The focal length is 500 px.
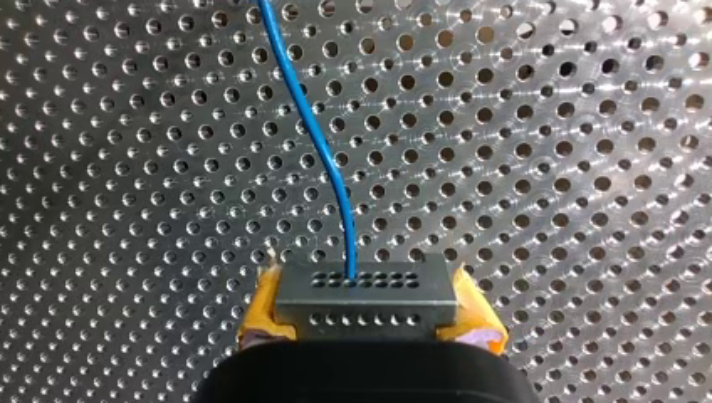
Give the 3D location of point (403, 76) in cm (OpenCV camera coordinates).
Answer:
(2.4, -7.4, 27.0)

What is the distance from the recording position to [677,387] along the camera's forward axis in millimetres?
300

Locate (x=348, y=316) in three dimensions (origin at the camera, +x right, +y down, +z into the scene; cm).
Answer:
(-0.2, 2.4, 11.9)

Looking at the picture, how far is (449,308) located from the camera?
117mm

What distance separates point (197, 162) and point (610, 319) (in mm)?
260

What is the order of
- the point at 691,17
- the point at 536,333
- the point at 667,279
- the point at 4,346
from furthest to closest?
the point at 4,346 → the point at 536,333 → the point at 667,279 → the point at 691,17

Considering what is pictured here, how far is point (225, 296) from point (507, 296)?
7.11 inches

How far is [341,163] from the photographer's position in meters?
0.295

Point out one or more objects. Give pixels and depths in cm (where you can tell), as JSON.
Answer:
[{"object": "connector", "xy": [365, 291], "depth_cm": 12.1}, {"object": "perforated table", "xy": [544, 168], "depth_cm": 27.4}, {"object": "blue cable", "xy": [324, 151]}]

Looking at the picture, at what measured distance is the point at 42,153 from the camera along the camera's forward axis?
1.061ft

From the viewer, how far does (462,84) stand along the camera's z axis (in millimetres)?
266

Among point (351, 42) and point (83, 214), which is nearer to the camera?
point (351, 42)

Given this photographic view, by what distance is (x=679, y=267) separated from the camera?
27.7 cm

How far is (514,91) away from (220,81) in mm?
161

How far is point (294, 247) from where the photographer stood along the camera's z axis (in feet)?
1.030

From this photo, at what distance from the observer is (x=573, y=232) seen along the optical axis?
0.281 m

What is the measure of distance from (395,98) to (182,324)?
0.211 m

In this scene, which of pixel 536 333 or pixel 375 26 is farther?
pixel 536 333
